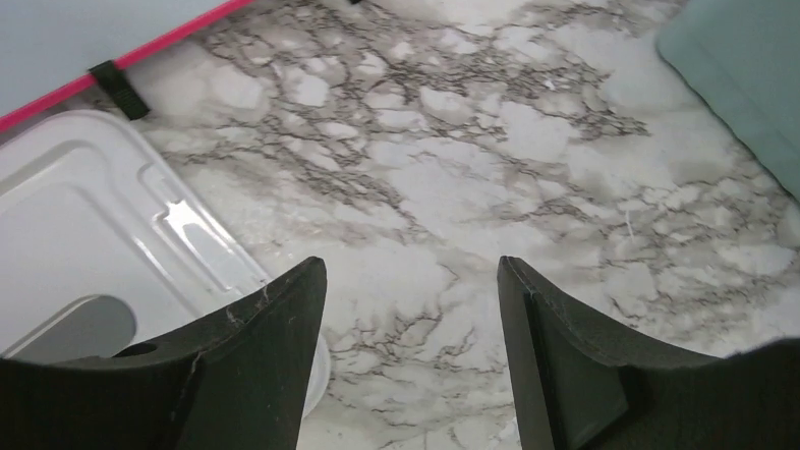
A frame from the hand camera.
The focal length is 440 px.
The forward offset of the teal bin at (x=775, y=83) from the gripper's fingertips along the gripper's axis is 17.3cm.
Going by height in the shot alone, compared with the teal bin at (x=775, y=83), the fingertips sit lower.
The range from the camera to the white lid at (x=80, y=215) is 23.2cm.
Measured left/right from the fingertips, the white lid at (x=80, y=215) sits 18.2cm to the left.
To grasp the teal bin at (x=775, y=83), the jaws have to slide right.
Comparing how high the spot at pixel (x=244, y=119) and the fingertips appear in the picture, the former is higher.
